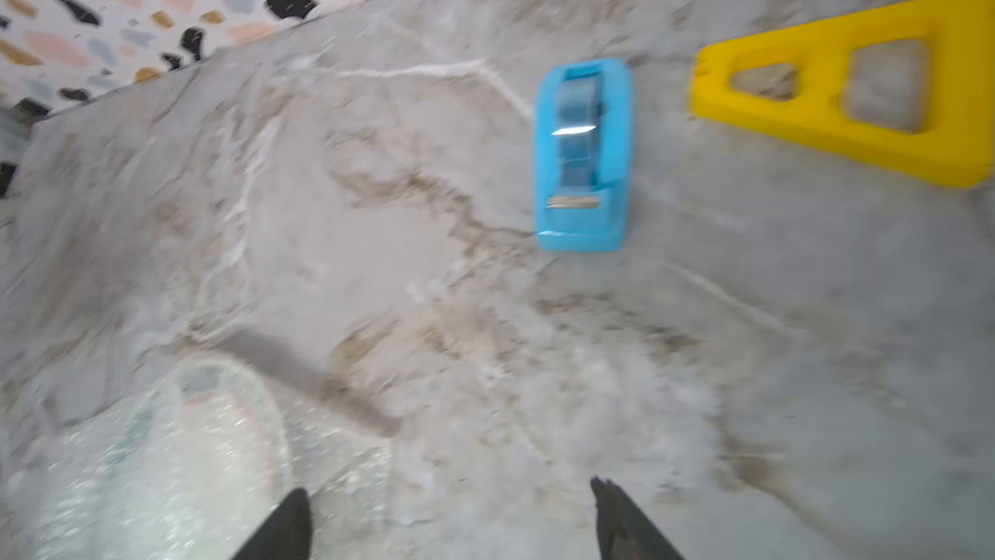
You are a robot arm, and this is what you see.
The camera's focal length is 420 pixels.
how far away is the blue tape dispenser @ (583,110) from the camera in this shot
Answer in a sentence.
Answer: The distance between the lens and the blue tape dispenser @ (583,110) is 22.6 cm.
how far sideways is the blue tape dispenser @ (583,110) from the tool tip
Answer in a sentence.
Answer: The arm's lateral step to align the jaws with the blue tape dispenser @ (583,110) is 6.6 cm to the right.
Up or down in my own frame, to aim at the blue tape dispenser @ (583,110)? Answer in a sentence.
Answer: The gripper, to aim squarely at the blue tape dispenser @ (583,110), must move in the image up.
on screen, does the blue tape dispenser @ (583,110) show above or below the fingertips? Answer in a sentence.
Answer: In the image, the blue tape dispenser @ (583,110) is above the fingertips.
